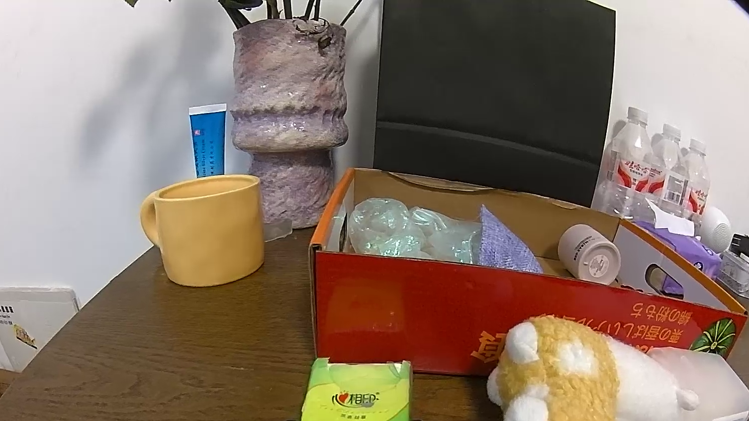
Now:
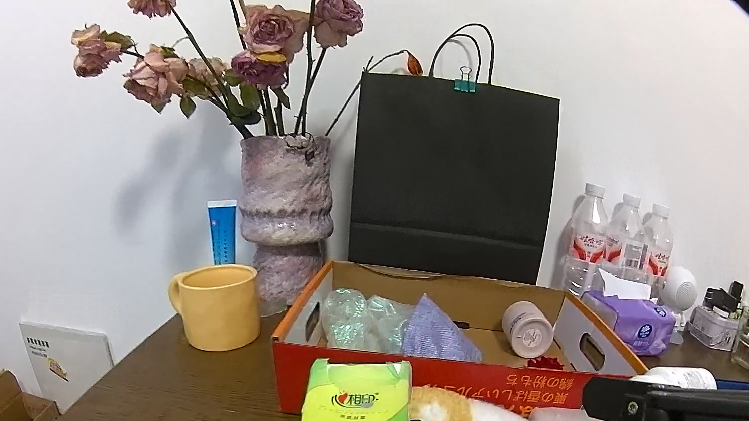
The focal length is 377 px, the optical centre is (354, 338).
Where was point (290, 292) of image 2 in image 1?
[297, 211]
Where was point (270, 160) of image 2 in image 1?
[274, 47]
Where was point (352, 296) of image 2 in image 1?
[392, 206]
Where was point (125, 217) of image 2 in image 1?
[89, 148]
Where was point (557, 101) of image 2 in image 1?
[612, 12]
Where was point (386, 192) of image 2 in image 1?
[422, 86]
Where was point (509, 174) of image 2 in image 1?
[565, 79]
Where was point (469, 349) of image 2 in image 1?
hidden
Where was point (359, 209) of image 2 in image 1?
[388, 105]
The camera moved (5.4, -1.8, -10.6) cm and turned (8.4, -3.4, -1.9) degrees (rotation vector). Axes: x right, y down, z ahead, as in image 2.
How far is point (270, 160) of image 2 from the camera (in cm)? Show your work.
Match in image 1: (274, 47)
Lens distortion: too large to triangulate
Depth ≈ 43.2 cm
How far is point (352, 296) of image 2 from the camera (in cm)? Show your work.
Match in image 1: (392, 206)
Lens distortion: small
Without the rotation = (392, 206) rotated by (-8.4, 3.4, 1.9) degrees = (416, 266)
Parallax in x = 416 − 352 = 64 px
Pixels from centre = 416 − 354 = 62 px
Depth = (focal length × move right − pixels from centre × move ahead) ÷ parallax = (377 × 5.4 − 62 × (-10.6)) ÷ 64 = (2035.8 − (-657.2)) ÷ 64 = 2693 ÷ 64 = 42.1 cm
